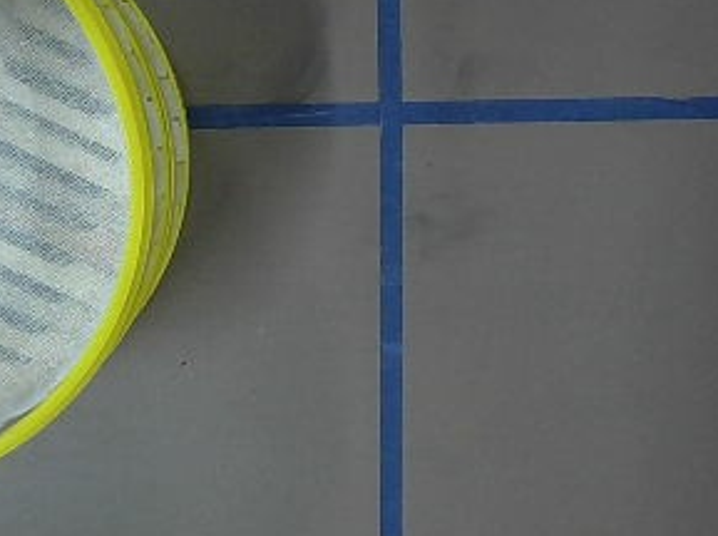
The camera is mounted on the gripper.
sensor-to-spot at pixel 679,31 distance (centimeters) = 50
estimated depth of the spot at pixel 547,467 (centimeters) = 52
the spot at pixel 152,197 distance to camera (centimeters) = 38
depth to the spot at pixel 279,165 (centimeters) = 50
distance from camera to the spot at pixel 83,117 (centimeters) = 41
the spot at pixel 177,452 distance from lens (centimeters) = 52
